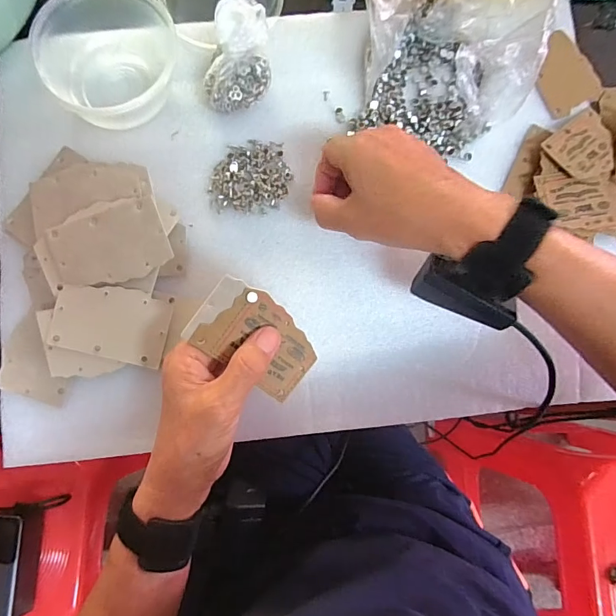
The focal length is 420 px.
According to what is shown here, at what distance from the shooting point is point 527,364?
357mm

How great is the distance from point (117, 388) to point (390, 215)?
0.238m

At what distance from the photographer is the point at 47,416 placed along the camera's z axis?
309mm

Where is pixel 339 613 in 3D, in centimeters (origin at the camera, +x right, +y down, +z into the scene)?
(1.9, 19.1, 24.8)

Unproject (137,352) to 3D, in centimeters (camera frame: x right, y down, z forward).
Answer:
(-13.4, 3.6, 31.6)

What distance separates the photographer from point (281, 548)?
0.318 meters

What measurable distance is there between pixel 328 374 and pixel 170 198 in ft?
0.650

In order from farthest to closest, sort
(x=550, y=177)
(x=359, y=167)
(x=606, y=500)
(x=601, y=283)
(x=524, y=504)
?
(x=524, y=504)
(x=606, y=500)
(x=550, y=177)
(x=359, y=167)
(x=601, y=283)

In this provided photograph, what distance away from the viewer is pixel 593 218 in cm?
37.5

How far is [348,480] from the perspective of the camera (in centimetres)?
46.6

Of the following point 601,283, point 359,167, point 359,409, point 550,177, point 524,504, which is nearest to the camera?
point 601,283

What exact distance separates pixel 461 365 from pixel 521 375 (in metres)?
0.050

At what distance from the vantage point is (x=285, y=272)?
0.352 m

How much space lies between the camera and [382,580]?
0.939 ft

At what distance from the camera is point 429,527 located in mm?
379

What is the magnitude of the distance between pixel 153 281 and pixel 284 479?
0.235 metres

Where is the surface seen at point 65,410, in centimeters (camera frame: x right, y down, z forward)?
(-19.3, 8.1, 31.2)

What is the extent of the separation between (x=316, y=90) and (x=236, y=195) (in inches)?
4.88

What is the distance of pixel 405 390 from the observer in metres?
0.341

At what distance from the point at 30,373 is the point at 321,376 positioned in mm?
229

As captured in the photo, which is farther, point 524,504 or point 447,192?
point 524,504

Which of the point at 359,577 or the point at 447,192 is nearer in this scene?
the point at 447,192

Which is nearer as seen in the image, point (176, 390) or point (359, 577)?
point (176, 390)
